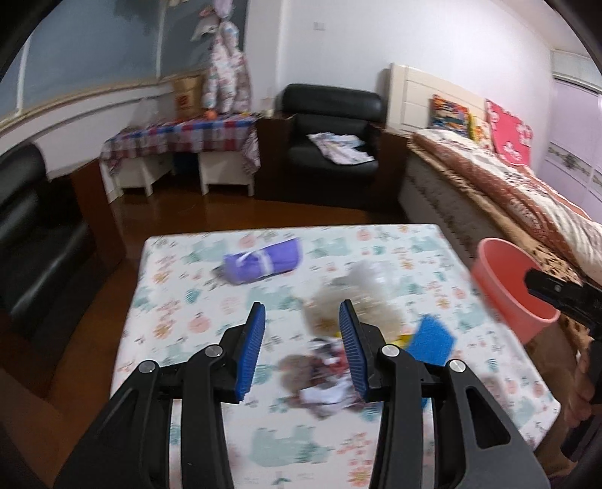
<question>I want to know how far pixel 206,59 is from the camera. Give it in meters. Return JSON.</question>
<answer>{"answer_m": 1.451}</answer>
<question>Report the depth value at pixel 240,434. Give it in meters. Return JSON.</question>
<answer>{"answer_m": 0.143}</answer>
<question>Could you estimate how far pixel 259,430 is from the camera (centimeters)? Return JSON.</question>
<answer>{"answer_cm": 14.9}</answer>
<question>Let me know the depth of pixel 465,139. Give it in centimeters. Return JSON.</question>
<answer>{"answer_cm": 124.3}</answer>
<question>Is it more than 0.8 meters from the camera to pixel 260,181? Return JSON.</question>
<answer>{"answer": true}</answer>
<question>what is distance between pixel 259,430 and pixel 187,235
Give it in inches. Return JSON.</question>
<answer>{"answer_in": 11.3}</answer>
